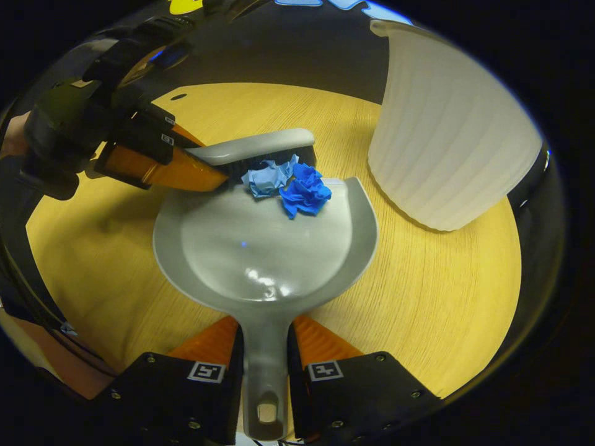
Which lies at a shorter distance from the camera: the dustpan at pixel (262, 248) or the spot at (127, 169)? the spot at (127, 169)
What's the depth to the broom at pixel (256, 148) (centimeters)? 17.0 cm from the camera.
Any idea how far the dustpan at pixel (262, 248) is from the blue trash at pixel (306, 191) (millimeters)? Straight line: 68 mm.
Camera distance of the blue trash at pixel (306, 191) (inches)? 7.0 in.
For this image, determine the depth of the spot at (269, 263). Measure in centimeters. Roughly 16.7 cm from the viewpoint.
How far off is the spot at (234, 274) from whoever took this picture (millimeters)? Maybe 158 mm.
